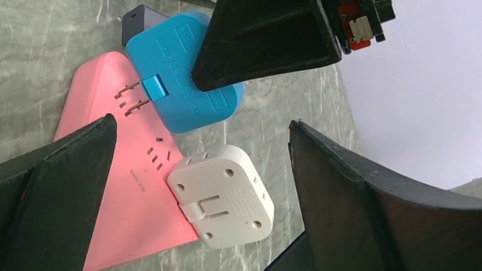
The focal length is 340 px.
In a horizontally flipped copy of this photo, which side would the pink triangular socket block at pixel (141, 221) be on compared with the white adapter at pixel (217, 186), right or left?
right
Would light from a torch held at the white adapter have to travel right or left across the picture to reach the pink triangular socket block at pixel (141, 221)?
left
